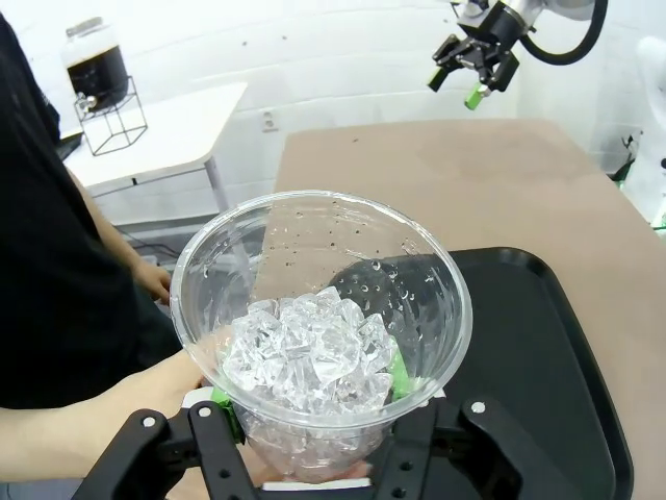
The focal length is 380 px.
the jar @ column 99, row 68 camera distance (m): 0.731
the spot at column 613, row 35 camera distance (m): 1.352
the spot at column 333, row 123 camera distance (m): 1.782
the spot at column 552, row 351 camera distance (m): 0.319
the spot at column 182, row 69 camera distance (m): 1.559
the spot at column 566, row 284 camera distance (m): 0.379
